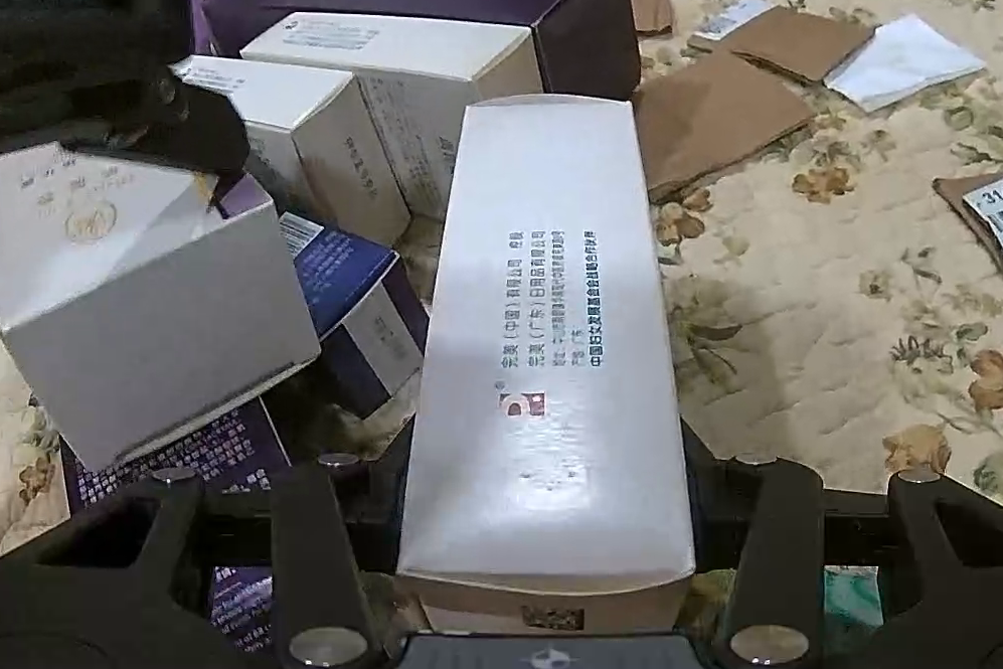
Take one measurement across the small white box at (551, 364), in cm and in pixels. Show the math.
Physical size ≈ 3.7 cm
Edge pixels: (424, 364), (672, 364)
Apparent size = 672 − 424 = 248 px
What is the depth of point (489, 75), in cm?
20.2
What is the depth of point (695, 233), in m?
0.223
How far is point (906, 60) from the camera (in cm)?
26.2
